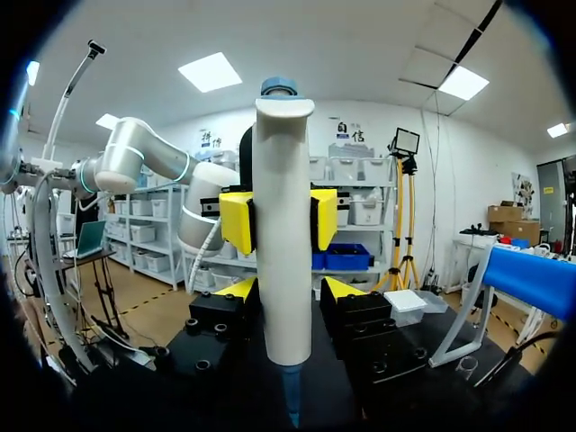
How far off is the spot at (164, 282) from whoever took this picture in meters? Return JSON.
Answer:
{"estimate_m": 2.18}
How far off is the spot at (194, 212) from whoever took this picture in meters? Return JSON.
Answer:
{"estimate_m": 0.29}
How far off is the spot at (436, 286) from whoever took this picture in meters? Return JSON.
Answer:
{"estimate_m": 1.92}
